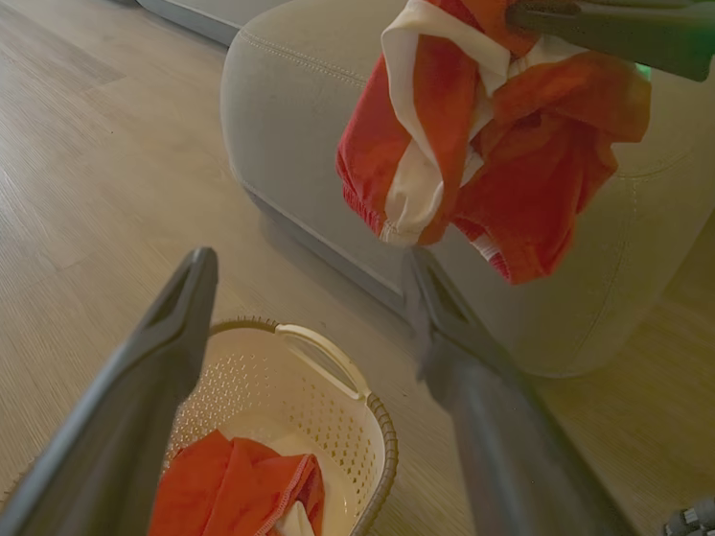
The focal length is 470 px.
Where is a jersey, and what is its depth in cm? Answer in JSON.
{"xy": [509, 151], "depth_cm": 23.1}
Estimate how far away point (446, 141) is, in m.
0.210
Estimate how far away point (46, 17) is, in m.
1.680
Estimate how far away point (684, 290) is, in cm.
72.2
